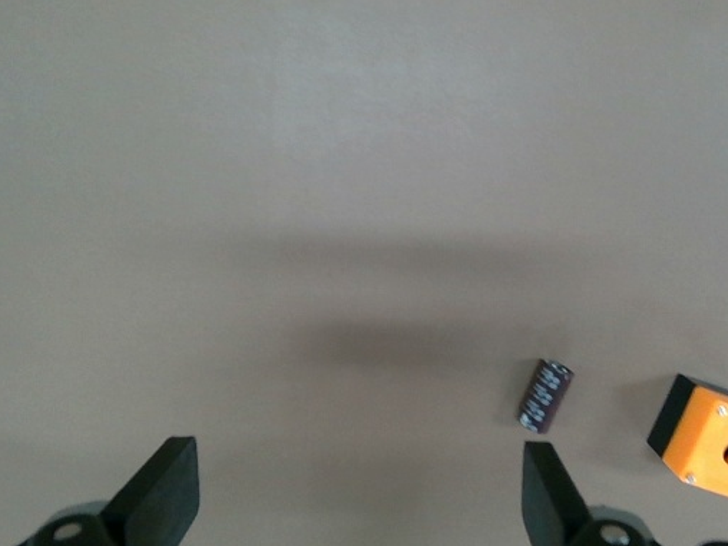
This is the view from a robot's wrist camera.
Find the distance between the small black ribbed block at pixel <546, 397> and the camera. Round it. -> Looks like 0.48 metres.
Find the distance between the surface at <330, 348> and the camera. Round it. -> Looks like 0.51 metres.
Find the distance between the surface at <492, 358> and the camera. Round it. -> Looks like 0.51 metres.
Find the distance between the surface at <711, 465> and the camera. Round it. -> Looks like 0.46 metres.
Find the distance between the surface at <506, 278> and the camera. Round it. -> Looks like 0.49 metres.
Find the distance between the surface at <320, 208> and the camera. Round it. -> Looks like 0.48 metres.
